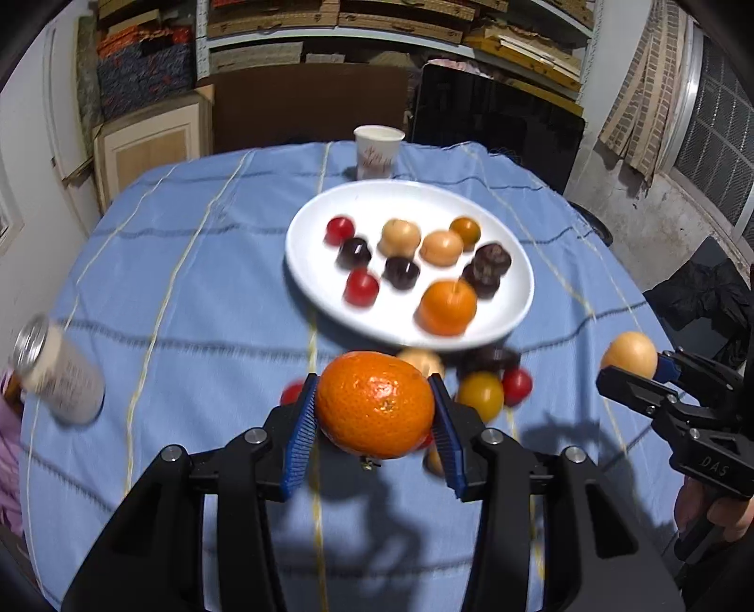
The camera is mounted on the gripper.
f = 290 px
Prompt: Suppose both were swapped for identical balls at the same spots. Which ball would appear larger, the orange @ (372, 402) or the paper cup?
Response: the orange

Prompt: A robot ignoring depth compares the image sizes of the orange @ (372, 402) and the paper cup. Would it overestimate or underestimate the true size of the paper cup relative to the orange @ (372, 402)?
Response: underestimate

